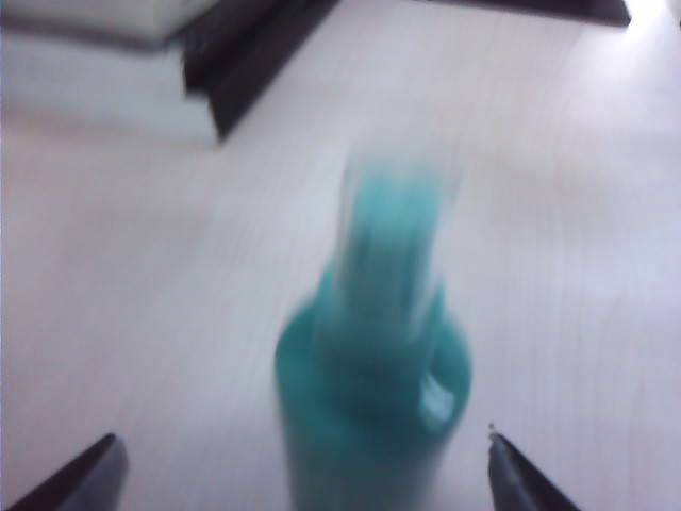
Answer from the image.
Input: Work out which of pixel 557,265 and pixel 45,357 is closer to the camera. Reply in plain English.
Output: Pixel 45,357 is nearer.
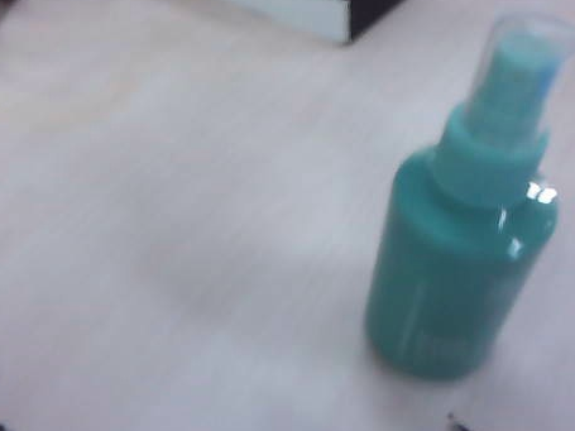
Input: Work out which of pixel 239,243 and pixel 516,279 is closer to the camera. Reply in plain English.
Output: Pixel 516,279 is nearer.
